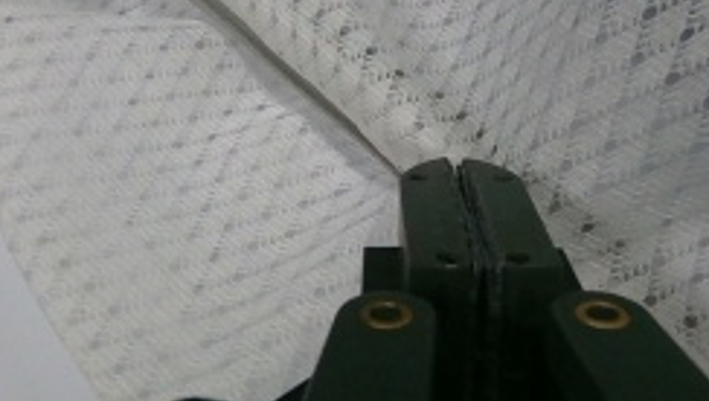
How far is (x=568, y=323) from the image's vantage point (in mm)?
67

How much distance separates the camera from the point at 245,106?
156mm

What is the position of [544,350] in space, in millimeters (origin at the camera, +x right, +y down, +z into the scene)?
(22, 17, 73)

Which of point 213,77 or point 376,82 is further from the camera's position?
point 213,77

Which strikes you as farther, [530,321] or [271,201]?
[271,201]

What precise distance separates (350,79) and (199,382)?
66 mm

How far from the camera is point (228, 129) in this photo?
15.3 centimetres

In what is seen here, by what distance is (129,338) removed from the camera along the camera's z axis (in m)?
0.119

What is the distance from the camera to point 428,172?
0.103m

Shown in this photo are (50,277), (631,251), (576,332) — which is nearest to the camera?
(576,332)

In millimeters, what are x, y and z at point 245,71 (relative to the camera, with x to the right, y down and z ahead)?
(-27, -33, 162)

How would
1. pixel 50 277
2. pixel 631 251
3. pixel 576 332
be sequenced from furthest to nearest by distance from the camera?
pixel 50 277, pixel 631 251, pixel 576 332

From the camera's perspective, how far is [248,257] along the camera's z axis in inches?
5.08

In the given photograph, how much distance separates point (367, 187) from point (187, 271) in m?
0.040

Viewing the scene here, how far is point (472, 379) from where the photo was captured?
7.9cm

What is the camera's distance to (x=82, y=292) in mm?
129

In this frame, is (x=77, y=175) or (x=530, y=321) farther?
(x=77, y=175)

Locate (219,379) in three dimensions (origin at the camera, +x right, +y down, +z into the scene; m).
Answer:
(-0.023, 0.030, 0.110)

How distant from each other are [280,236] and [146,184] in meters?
0.035

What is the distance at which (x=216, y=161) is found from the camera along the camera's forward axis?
5.77 inches

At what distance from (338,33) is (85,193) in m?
0.065

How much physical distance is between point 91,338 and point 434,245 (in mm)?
78

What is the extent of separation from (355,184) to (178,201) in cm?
3.9
